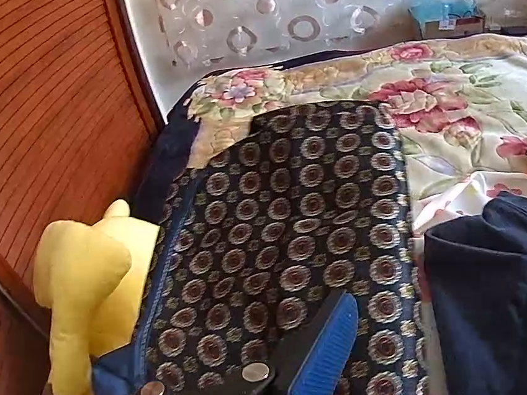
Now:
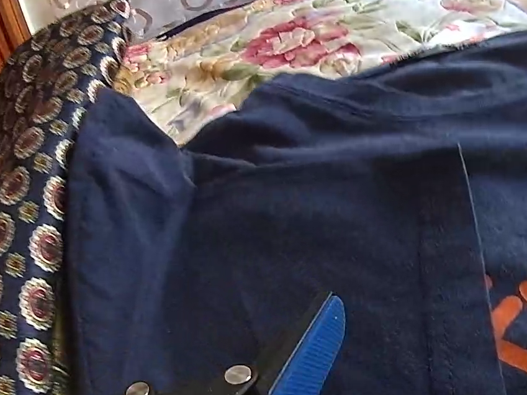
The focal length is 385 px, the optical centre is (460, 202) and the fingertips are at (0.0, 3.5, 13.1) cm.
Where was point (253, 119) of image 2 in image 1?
[502, 231]
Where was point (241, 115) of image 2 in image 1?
[493, 226]
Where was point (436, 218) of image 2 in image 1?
out of view
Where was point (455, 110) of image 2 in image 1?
out of view
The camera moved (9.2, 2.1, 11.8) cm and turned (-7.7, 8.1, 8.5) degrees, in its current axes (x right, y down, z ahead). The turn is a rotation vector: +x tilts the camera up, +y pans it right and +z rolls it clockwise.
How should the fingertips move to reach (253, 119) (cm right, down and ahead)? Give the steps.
In image 1: (502, 231)
Lens distortion: too large to triangulate
Depth ≈ 16.8 cm
Right of the camera ≈ -10.3 cm
Down from the camera ≈ -4.1 cm
Offset = (right, down, depth) - fingertips = (-10.3, -4.1, 16.8) - (0.0, 3.5, 13.1) = (-10.3, -7.6, 3.7) cm
Between the fingers? no
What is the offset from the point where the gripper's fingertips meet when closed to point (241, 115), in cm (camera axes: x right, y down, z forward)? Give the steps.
In image 1: (493, 226)
Lens distortion: too large to triangulate
Depth ≈ 17.1 cm
Right of the camera ≈ -11.3 cm
Down from the camera ≈ -4.5 cm
Offset = (right, down, depth) - fingertips = (-11.3, -4.5, 17.1) - (0.0, 3.5, 13.1) = (-11.3, -8.0, 4.0) cm
Between the fingers? no
